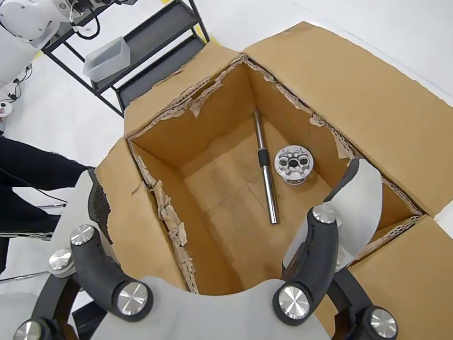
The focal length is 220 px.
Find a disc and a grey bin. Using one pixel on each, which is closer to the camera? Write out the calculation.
Disc: pixel (293, 164), depth ≈ 36.4 cm
Grey bin: pixel (108, 57), depth ≈ 133.3 cm
Compare the depths: 36.4 < 133.3
Closer to the camera: disc
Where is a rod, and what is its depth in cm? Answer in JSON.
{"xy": [267, 171], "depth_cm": 40.5}
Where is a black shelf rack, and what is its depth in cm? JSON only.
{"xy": [159, 22], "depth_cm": 137.9}
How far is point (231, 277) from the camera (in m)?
0.358
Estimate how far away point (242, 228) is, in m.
0.396
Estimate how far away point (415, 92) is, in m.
0.232
